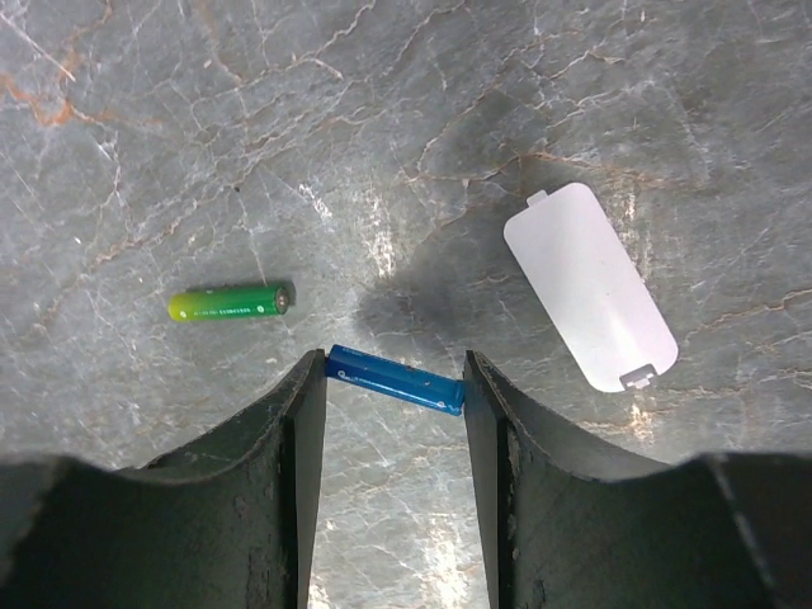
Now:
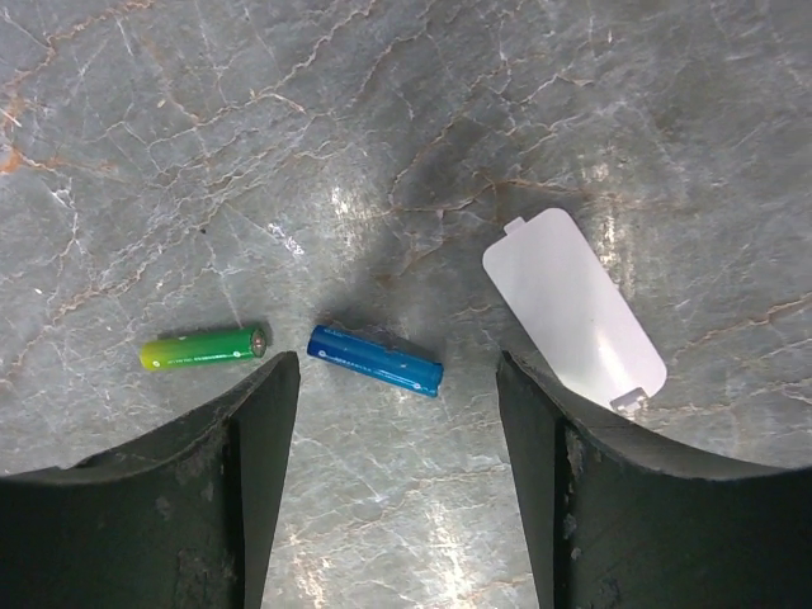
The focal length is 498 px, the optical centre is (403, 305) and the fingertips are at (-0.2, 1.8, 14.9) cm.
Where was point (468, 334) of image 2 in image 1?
[485, 303]
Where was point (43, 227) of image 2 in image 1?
[87, 178]
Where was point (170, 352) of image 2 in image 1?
[197, 304]
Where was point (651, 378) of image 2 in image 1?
[662, 357]
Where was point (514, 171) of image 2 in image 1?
[540, 145]
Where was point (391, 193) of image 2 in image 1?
[419, 161]
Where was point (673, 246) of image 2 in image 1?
[692, 227]
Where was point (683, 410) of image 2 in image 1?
[692, 392]
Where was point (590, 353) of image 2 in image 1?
[603, 329]
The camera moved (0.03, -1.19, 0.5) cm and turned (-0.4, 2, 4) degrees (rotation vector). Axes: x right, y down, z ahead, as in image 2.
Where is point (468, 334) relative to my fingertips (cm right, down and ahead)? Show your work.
Same point in image 1: (485, 303)
Lens distortion: small
Without the rotation = (485, 303) rotated by (0.4, -2, -4) degrees = (467, 294)
Shift in y = 294 - 334 = -40 px
Pixels from centre = 294 - 305 = -11 px
Depth = (focal length · move down - pixels from centre · move ahead) / shift = (498 · (-1.19) - (-11) · 0.5) / (-40) = (-592.62 - (-5.5)) / (-40) = -587.12 / (-40) = 14.7 cm
Right of the camera = (x - centre x) · depth / focal length = (468 - 403) · 14.7 / 498 = 1.9 cm
Down from the camera = (y - centre y) · depth / focal length = (334 - 305) · 14.7 / 498 = 0.9 cm
From the fingertips = (right, down, depth) - fingertips = (1.9, 0.9, 14.7) - (-0.2, 1.8, 14.9) = (2.1, -0.9, -0.2) cm
Would the fingertips close on that exact spot? maybe
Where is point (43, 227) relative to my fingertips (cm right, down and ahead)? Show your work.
Same point in image 1: (87, 178)
Lens distortion: small
Without the rotation = (87, 178) rotated by (0.4, -2, -4) degrees = (53, 195)
Shift in y = 195 - 227 = -32 px
Pixels from centre = 195 - 305 = -110 px
Depth = (focal length · move down - pixels from centre · move ahead) / shift = (498 · (-1.19) - (-110) · 0.5) / (-32) = (-592.62 - (-55)) / (-32) = -537.62 / (-32) = 16.8 cm
Right of the camera ≈ -12.3 cm
Down from the camera ≈ -2.7 cm
From the fingertips = (right, down, depth) - fingertips = (-12.3, -2.7, 16.8) - (-0.2, 1.8, 14.9) = (-12.1, -4.5, 1.9) cm
Would the fingertips close on that exact spot? no
